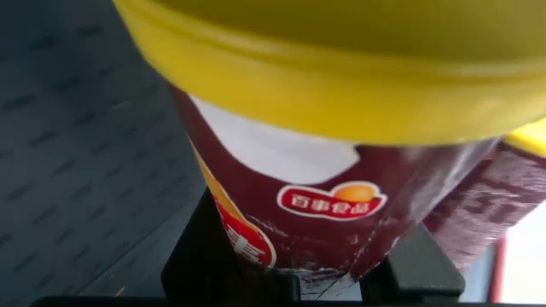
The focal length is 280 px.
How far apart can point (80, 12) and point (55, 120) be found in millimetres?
62

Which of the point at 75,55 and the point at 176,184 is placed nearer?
the point at 75,55

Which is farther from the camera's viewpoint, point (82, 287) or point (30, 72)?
point (82, 287)

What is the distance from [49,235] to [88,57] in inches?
4.79

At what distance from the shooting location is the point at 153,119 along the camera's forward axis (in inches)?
8.47

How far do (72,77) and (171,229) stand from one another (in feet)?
0.58

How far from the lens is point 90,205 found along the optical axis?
0.20 meters

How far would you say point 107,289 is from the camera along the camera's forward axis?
248 mm

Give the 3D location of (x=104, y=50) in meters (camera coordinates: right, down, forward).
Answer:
(-0.101, -0.064, 0.166)

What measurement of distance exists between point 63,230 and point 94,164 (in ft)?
0.17

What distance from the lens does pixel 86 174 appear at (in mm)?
189

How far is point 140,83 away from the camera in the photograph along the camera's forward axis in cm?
19.3

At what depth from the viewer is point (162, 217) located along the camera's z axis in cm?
26.9

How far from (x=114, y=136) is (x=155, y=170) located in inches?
2.07

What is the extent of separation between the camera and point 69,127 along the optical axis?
16.7 centimetres

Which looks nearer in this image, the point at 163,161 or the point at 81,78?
the point at 81,78

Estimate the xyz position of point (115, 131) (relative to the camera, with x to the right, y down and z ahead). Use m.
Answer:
(-0.109, -0.018, 0.193)

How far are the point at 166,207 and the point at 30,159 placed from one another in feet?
0.41

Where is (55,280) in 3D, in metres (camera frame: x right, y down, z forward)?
(-0.160, 0.091, 0.203)

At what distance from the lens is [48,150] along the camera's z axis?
0.16 m

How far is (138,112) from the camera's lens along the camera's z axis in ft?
0.66
